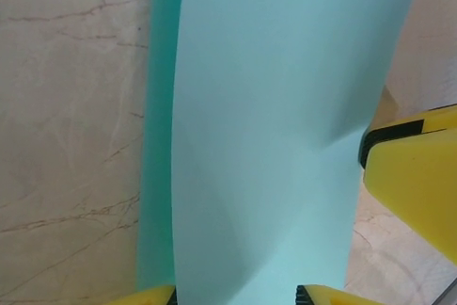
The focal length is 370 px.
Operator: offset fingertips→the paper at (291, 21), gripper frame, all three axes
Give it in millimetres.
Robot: 14 right, 63 up and 40 forward
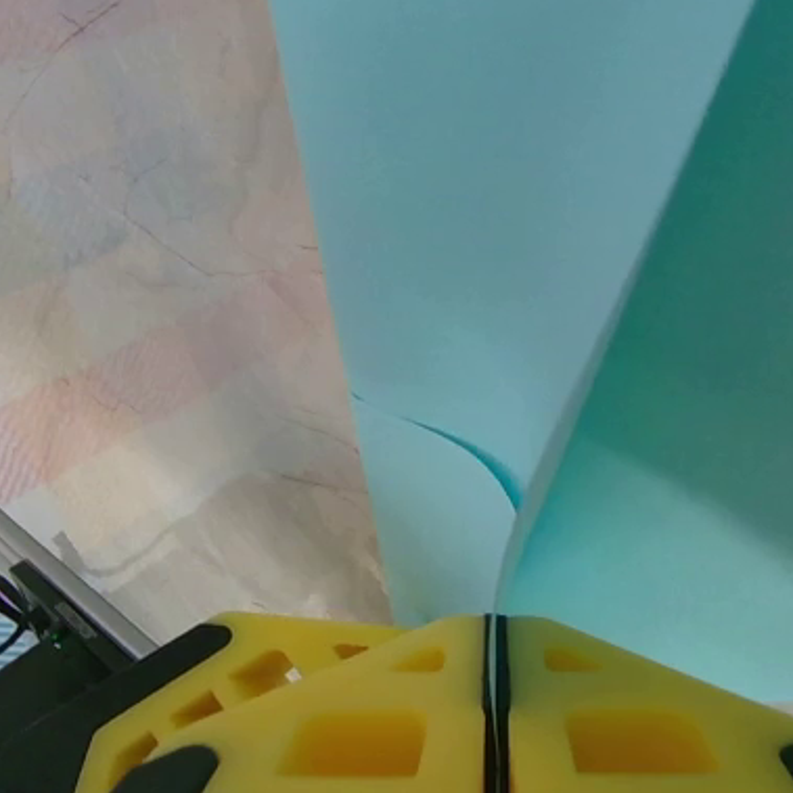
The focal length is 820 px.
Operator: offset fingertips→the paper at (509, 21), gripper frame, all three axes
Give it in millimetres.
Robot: 1 right, 65 up and 28 forward
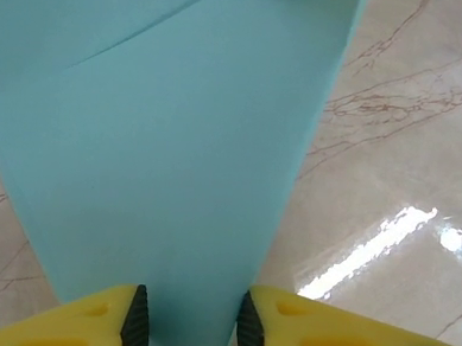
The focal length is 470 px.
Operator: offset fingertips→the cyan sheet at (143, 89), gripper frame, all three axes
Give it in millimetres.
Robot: 10 left, 37 up and 24 forward
